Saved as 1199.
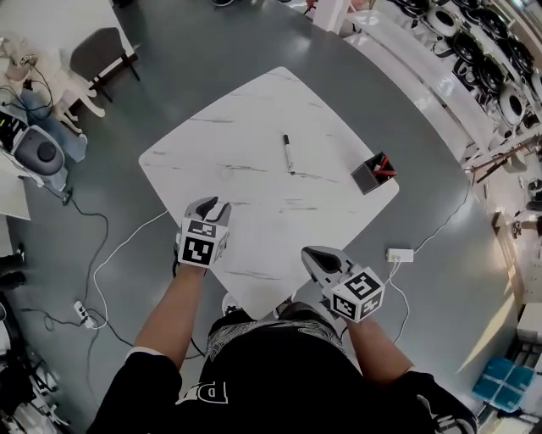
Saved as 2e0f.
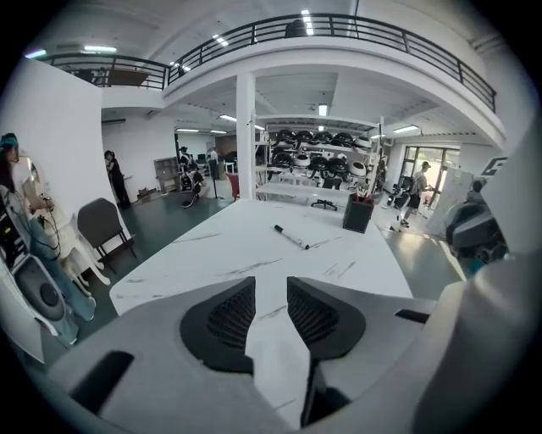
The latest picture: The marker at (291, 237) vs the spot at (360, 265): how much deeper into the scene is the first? about 0.10 m
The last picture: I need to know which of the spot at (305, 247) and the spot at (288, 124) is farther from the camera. the spot at (288, 124)
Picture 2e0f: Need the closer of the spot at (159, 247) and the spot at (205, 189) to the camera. the spot at (159, 247)
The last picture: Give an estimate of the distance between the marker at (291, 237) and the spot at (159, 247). about 1.85 m
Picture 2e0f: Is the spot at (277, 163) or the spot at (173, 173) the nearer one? the spot at (277, 163)
